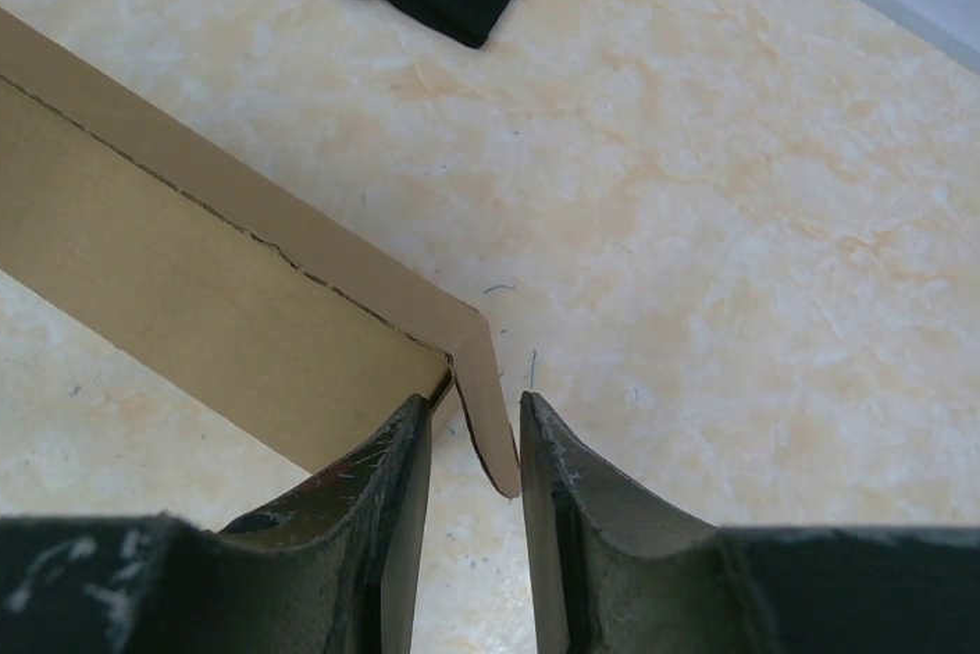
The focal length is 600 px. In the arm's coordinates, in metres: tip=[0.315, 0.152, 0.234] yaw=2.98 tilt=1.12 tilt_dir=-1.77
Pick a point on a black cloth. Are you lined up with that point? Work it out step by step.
Black cloth: pixel (452, 14)
Where the gripper would land if it went straight down: (450, 447)
Offset right in the picture ≈ -0.005 m
Offset up in the picture ≈ 0.284 m
Picture right, in the arm's axes = (cos(yaw), sin(yaw)) = (cos(2.98), sin(2.98)) = (-0.987, 0.161)
Picture up, in the arm's axes = (-sin(yaw), cos(yaw)) = (-0.161, -0.987)
Move = offset right · picture right + offset up · picture up = -0.005 · (-0.987, 0.161) + 0.284 · (-0.161, -0.987) = (-0.041, -0.281) m
New position = tip + move = (0.315, 0.152) + (-0.041, -0.281) = (0.274, -0.129) m
Distance to move = √((-0.041)² + (-0.281)²) = 0.284 m
Lined up (within 0.02 m)? 0.284 ≥ 0.02, so no
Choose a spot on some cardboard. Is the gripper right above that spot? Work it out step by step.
Cardboard: pixel (238, 292)
Where the gripper would land if it went straight down: (450, 447)
Offset right in the picture ≈ -0.070 m
Offset up in the picture ≈ 0.036 m
Picture right, in the arm's axes = (cos(yaw), sin(yaw)) = (cos(2.98), sin(2.98)) = (-0.987, 0.161)
Picture up, in the arm's axes = (-sin(yaw), cos(yaw)) = (-0.161, -0.987)
Move = offset right · picture right + offset up · picture up = -0.070 · (-0.987, 0.161) + 0.036 · (-0.161, -0.987) = (0.063, -0.047) m
New position = tip + move = (0.315, 0.152) + (0.063, -0.047) = (0.378, 0.105) m
Distance to move = √(0.063² + (-0.047)²) = 0.079 m
Lined up (within 0.02 m)? 0.079 ≥ 0.02, so no
